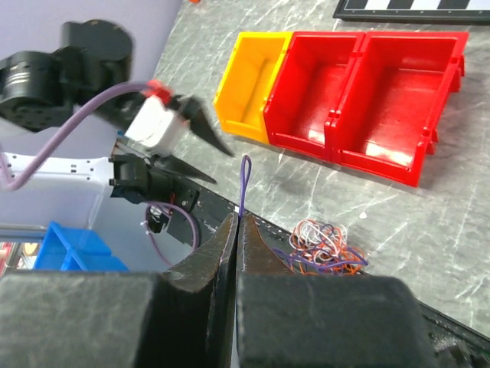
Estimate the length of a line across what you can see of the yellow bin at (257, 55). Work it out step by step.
Real size ≈ 18.2 cm
Edges: (238, 134), (260, 32)
Size in the image = √((260 - 238)² + (134 - 32)²) = 104 px
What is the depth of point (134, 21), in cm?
79.9
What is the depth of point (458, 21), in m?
0.403
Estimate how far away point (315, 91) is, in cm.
52.5
